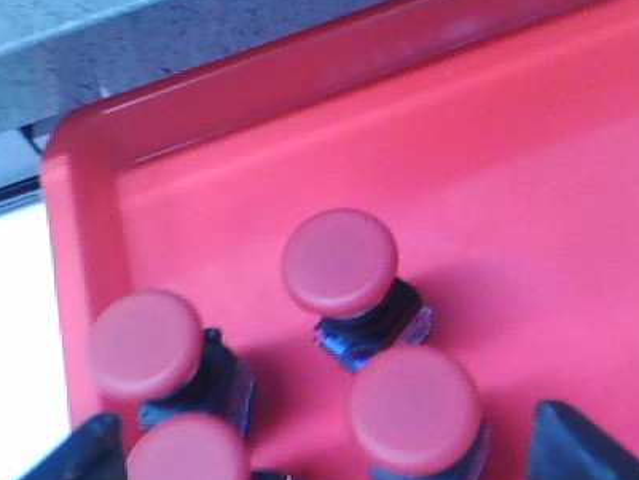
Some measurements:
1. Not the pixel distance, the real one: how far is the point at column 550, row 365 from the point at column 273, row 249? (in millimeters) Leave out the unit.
127
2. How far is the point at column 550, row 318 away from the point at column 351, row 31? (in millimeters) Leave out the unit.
154
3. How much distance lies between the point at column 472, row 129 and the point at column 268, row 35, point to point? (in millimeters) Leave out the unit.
101
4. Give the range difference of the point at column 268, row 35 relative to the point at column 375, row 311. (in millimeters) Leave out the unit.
72
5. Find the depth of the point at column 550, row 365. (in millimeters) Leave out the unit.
295
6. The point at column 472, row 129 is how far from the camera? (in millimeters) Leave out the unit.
359
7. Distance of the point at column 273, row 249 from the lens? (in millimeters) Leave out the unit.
347
